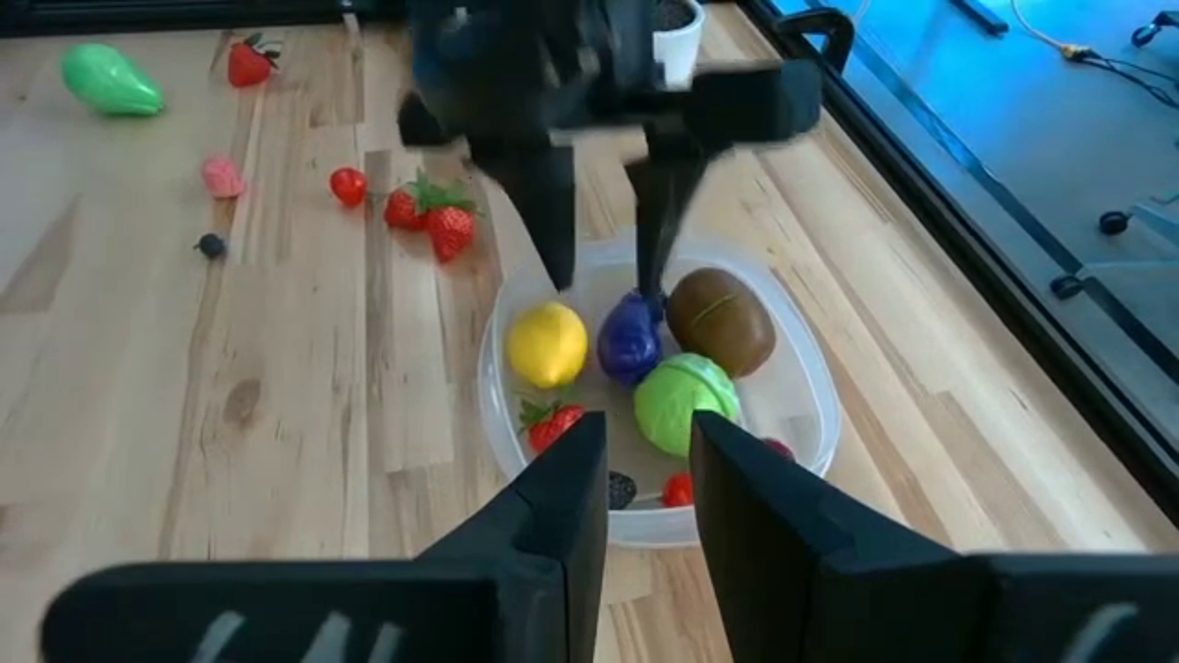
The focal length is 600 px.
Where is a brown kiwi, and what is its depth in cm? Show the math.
Location: (717, 317)
Edge pixels: (672, 291), (772, 350)
Size in the image = √((772 − 672)² + (350 − 291)²) = 116 px
Actual size ≈ 6.3 cm
Distance from the camera = focal length × actual size ÷ size in the image = 600 × 6.3 ÷ 116 = 32.6 cm
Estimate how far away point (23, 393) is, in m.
0.317
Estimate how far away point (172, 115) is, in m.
0.482
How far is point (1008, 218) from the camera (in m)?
2.020
